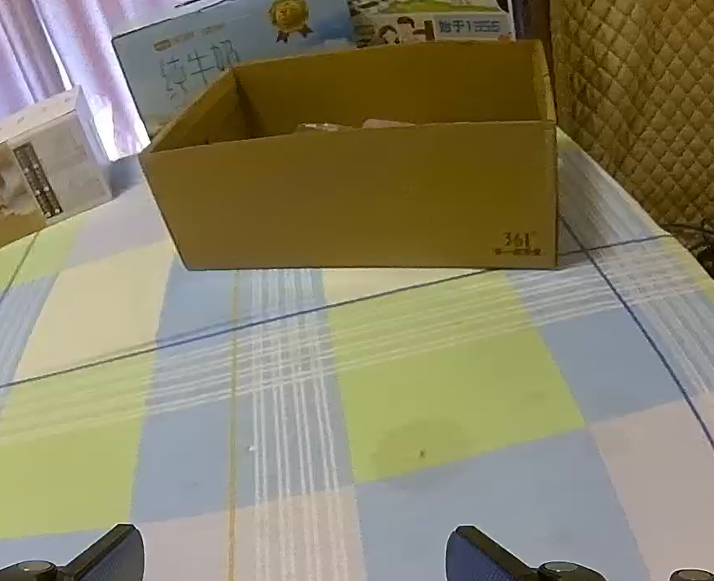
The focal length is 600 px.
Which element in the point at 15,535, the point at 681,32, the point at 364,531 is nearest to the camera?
the point at 364,531

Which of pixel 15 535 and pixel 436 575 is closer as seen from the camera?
pixel 436 575

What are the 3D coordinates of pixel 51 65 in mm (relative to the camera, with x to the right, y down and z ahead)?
(-810, -653, 1456)

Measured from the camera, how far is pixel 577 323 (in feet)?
1.410

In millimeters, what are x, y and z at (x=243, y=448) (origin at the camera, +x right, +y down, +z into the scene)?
(-75, 104, 389)

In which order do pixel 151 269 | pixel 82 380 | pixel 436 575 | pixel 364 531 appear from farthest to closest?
pixel 151 269 > pixel 82 380 > pixel 364 531 > pixel 436 575

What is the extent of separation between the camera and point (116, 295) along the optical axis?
22.27 inches

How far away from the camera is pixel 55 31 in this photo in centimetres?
141.7

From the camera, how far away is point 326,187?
18.76 inches

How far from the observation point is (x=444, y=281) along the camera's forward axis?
0.494 metres

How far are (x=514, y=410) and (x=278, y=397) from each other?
162mm

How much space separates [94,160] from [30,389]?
340 mm

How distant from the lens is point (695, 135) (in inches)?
34.52

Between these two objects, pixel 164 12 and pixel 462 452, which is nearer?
pixel 462 452

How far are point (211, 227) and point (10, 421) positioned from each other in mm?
244

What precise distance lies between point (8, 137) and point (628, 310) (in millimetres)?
698

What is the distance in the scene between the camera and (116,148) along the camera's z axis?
1.657 m

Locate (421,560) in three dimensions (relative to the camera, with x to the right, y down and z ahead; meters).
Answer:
(0.037, 0.142, 0.303)

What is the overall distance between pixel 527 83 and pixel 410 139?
9.06 inches

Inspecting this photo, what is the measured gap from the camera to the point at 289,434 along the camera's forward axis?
39.2 centimetres

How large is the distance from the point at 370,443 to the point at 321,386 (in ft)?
0.218

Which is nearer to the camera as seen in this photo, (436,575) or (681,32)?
(436,575)

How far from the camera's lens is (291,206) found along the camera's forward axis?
49.5 cm
